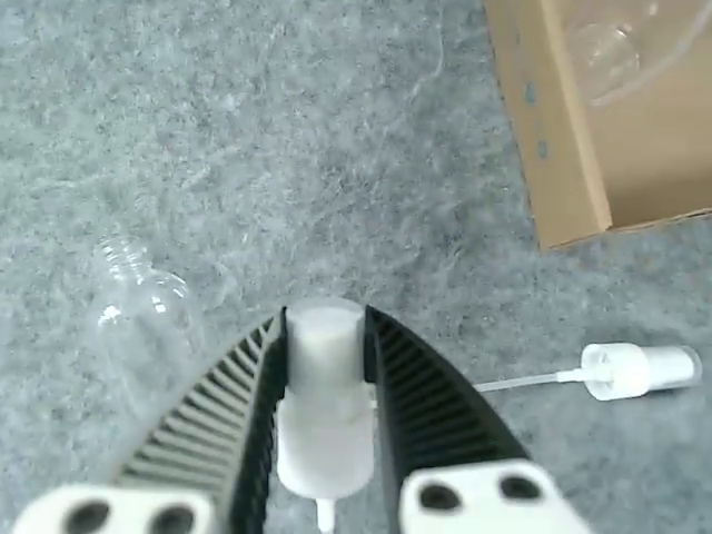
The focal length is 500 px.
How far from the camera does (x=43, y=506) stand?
0.233ft

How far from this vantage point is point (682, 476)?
21.0 cm

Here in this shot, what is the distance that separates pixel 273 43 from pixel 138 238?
0.109 metres

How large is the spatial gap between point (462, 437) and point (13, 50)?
10.43 inches

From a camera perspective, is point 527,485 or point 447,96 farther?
point 447,96

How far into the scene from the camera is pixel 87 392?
8.33 inches

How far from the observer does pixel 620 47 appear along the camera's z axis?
0.236 meters

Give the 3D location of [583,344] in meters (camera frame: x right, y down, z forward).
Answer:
(0.099, 0.033, 0.217)

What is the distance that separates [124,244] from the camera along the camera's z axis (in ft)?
0.723

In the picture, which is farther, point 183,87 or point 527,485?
point 183,87

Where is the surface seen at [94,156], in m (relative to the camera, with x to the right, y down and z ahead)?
(-0.117, -0.050, 0.226)

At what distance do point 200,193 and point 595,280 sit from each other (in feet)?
0.586

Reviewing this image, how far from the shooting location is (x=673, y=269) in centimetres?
22.1

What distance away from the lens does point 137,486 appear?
7.5cm

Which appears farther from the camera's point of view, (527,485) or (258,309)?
(258,309)

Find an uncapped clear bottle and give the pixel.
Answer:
(139, 324)

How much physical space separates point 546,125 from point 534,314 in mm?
79

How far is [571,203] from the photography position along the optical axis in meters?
0.185
